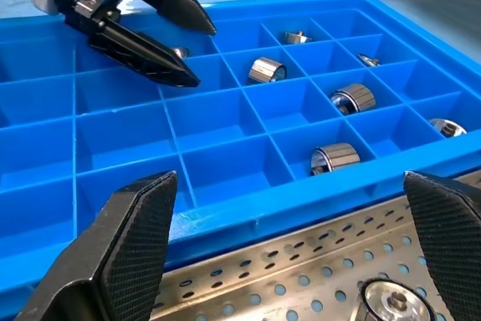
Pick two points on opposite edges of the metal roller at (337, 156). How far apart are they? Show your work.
Actual span ~ 2.8 cm
Endpoints: (311, 162), (356, 152)
Apparent span = sqrt((356 - 311)**2 + (162 - 152)**2) = 46 px
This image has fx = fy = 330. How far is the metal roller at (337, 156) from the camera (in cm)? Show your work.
Distance = focal length * actual span / apparent span = 330 * 2.8 / 46 = 20.1 cm
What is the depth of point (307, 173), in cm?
22.2
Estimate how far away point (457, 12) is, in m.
0.485
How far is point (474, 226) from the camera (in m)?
0.070
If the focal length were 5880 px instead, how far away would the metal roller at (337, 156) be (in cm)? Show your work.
Distance = focal length * actual span / apparent span = 5880 * 2.8 / 46 = 357.9 cm
